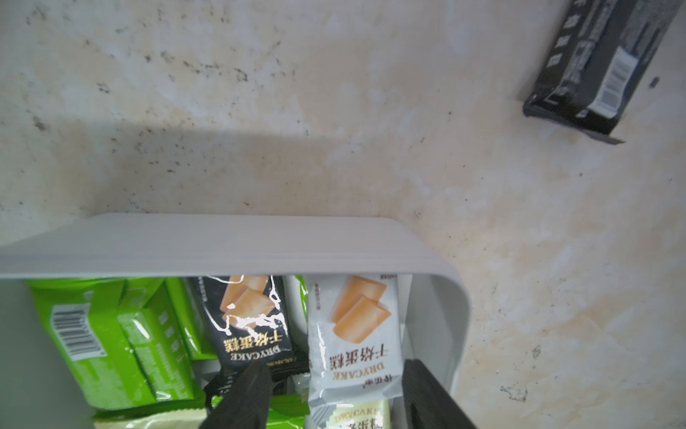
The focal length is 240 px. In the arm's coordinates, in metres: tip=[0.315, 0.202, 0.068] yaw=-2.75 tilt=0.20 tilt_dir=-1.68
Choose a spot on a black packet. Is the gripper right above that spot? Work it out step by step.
Black packet: pixel (611, 33)
Where the gripper would land: (335, 325)
Offset right in the image ≈ 0.125 m
Offset up in the image ≈ 0.122 m
Image right, in the arm's axes = (cos(yaw), sin(yaw)) = (cos(-2.75), sin(-2.75)) = (-0.924, -0.382)
Image up, in the arm's axes = (-sin(yaw), cos(yaw)) = (0.382, -0.924)
Move = offset right × image right + offset up × image up = 0.125 × (-0.924, -0.382) + 0.122 × (0.382, -0.924) = (-0.069, -0.160) m
Target = tip + move = (0.315, 0.202) + (-0.069, -0.160) = (0.246, 0.042) m
Length of the move = √((-0.069)² + (-0.160)²) = 0.174 m
Lined up (within 0.02 m)? 0.174 ≥ 0.02, so no
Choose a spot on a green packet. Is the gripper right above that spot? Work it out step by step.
Green packet: pixel (191, 322)
Where the gripper would land: (335, 325)
Offset right in the image ≈ -0.074 m
Offset up in the image ≈ -0.006 m
Image right, in the arm's axes = (cos(yaw), sin(yaw)) = (cos(-2.75), sin(-2.75)) = (-0.924, -0.382)
Image up, in the arm's axes = (-sin(yaw), cos(yaw)) = (0.382, -0.924)
Move = offset right × image right + offset up × image up = -0.074 × (-0.924, -0.382) + (-0.006) × (0.382, -0.924) = (0.066, 0.034) m
Target = tip + move = (0.315, 0.202) + (0.066, 0.034) = (0.381, 0.236) m
Length of the move = √(0.066² + 0.034²) = 0.074 m
Lined up (within 0.02 m)? 0.074 ≥ 0.02, so no
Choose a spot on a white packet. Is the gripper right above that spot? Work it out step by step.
White packet: pixel (353, 322)
Where the gripper would land: (335, 325)
Offset right in the image ≈ 0.009 m
Offset up in the image ≈ 0.001 m
Image right, in the arm's axes = (cos(yaw), sin(yaw)) = (cos(-2.75), sin(-2.75)) = (-0.924, -0.382)
Image up, in the arm's axes = (-sin(yaw), cos(yaw)) = (0.382, -0.924)
Move = offset right × image right + offset up × image up = 0.009 × (-0.924, -0.382) + 0.001 × (0.382, -0.924) = (-0.008, -0.004) m
Target = tip + move = (0.315, 0.202) + (-0.008, -0.004) = (0.307, 0.198) m
Length of the move = √((-0.008)² + (-0.004)²) = 0.009 m
Lined up (within 0.02 m)? 0.009 < 0.02, so yes
